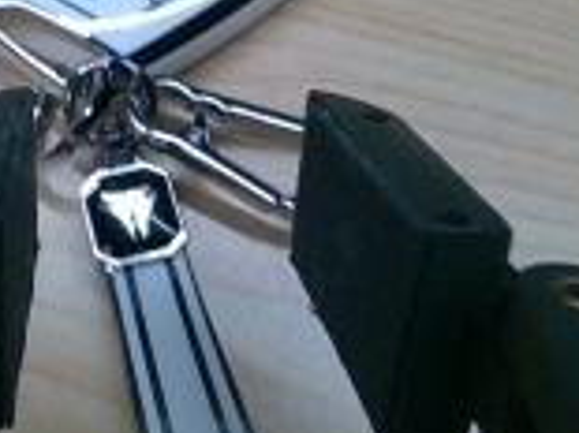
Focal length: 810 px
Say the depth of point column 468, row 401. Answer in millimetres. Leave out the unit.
85
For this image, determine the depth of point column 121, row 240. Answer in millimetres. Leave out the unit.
137
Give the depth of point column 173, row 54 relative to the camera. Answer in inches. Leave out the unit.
5.9
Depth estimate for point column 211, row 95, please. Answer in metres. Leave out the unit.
0.151
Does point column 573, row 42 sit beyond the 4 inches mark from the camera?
yes
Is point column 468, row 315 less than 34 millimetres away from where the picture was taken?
no
